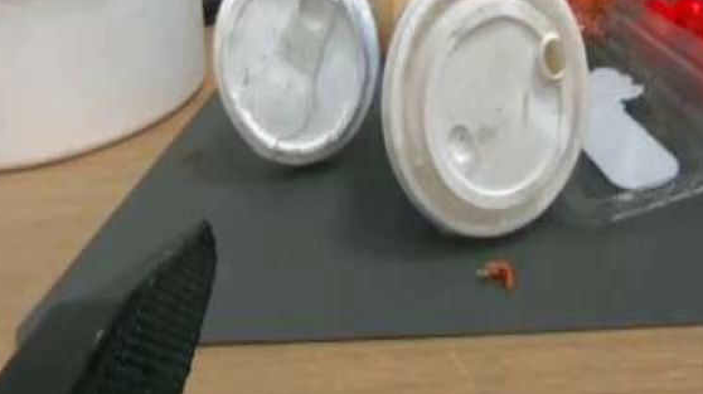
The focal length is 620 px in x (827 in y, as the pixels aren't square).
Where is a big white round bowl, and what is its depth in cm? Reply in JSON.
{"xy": [34, 47], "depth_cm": 35.0}
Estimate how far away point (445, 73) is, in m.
0.238
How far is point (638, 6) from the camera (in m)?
0.397
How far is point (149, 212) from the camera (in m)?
0.321
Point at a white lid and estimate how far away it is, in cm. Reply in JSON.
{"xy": [484, 91], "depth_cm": 24.1}
